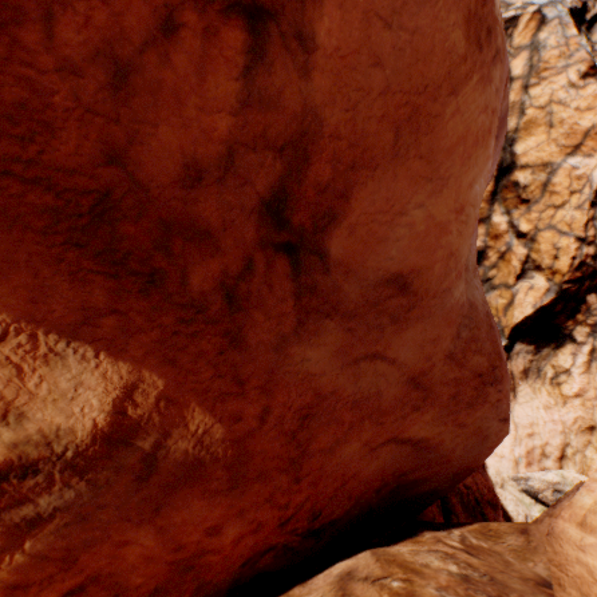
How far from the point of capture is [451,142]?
3.92m

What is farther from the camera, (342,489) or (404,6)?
(342,489)

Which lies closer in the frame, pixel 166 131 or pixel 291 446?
pixel 166 131

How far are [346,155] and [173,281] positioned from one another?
5.33ft

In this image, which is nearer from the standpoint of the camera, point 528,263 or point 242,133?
point 242,133

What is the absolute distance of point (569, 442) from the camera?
1950 cm

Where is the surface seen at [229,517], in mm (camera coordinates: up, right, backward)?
(-2014, -629, -3749)

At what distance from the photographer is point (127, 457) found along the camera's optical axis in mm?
2999

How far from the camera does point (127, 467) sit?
9.90 feet

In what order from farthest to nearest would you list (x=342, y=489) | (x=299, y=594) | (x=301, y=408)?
(x=342, y=489) → (x=299, y=594) → (x=301, y=408)

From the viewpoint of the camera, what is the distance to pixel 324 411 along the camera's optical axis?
4108 mm

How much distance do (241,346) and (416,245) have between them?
202cm

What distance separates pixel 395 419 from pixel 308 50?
3.86 m

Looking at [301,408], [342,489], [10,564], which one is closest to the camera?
[10,564]

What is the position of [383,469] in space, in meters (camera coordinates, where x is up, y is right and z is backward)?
(-2.28, 1.14, -5.42)

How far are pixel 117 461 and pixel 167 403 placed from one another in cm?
52

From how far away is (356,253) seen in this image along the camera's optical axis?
156 inches

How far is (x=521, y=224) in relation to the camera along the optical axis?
21069 mm

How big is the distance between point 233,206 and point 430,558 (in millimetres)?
4125

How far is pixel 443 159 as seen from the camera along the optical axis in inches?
156

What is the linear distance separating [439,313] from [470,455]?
115 inches

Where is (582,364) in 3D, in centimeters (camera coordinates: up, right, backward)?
(-340, 1448, -2080)

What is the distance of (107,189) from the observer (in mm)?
2729
